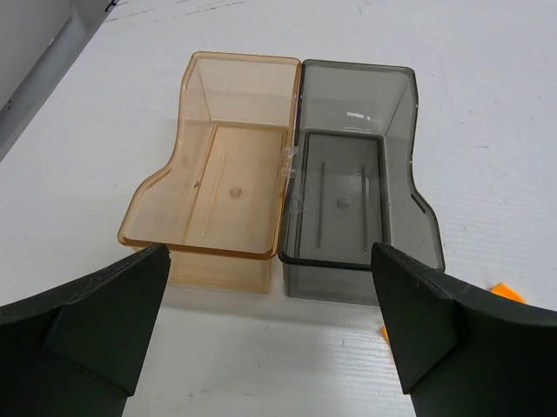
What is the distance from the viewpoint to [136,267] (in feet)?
0.391

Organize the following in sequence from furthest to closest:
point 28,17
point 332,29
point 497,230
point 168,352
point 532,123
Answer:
point 28,17 > point 332,29 > point 532,123 > point 497,230 > point 168,352

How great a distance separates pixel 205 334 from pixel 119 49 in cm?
32.1

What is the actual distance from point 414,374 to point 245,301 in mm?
130

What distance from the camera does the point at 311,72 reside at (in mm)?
246

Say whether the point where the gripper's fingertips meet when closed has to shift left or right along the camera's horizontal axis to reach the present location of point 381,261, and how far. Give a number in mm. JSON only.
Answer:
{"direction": "right", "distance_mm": 46}

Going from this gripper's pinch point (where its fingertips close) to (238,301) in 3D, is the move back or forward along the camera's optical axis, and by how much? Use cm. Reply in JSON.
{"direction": "forward", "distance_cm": 6.7}

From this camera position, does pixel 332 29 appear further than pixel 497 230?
Yes

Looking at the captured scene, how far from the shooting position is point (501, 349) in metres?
0.062

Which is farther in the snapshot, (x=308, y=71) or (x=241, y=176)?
(x=241, y=176)

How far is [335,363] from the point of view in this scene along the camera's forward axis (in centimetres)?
19.8

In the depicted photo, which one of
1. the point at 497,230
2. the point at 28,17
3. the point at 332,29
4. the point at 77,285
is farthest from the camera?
the point at 28,17

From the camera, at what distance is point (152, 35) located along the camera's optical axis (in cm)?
37.4

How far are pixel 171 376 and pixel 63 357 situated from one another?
0.423 ft

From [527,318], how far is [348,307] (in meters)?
0.155

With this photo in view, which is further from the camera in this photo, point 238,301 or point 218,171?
point 218,171

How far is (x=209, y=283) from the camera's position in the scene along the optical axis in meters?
0.220

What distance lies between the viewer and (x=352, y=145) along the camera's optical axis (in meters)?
0.286

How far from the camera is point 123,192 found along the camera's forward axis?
0.861ft

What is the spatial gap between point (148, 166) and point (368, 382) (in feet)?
0.733

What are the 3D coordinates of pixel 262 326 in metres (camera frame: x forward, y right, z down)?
(0.209, -0.011, 0.069)

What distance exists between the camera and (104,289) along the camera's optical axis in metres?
0.098

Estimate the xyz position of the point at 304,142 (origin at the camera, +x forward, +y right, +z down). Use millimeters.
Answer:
(287, 20, -60)

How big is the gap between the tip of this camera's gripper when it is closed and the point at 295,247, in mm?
87

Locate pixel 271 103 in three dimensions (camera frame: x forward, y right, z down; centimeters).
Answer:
(27.7, -0.7, -8.9)

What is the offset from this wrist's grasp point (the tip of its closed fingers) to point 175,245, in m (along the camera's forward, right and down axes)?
(0.018, -0.046, 0.000)

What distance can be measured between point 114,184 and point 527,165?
1.098 feet
